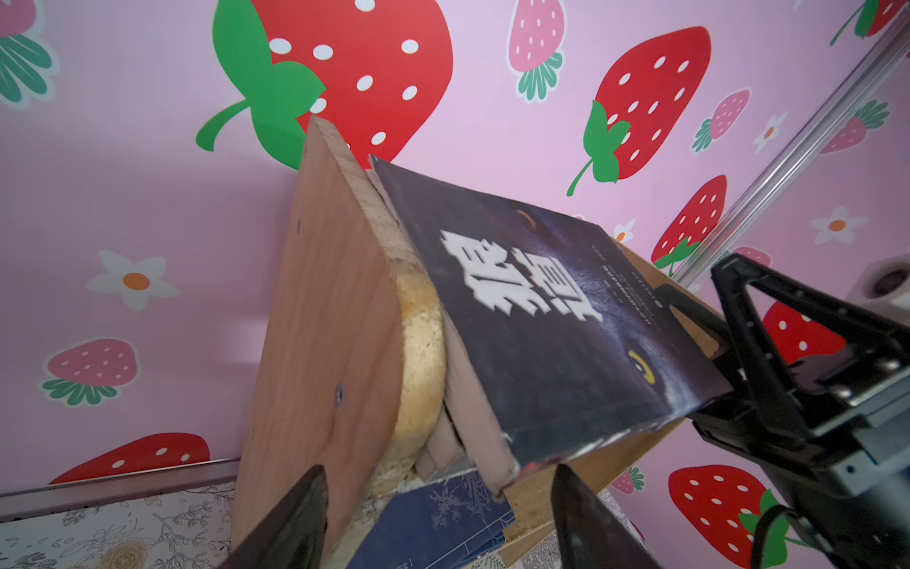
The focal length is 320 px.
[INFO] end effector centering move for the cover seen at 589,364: 61 mm right, then 4 mm up
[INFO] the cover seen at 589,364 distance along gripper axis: 44 mm
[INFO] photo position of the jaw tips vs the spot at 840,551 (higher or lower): higher
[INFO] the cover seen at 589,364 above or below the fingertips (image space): above
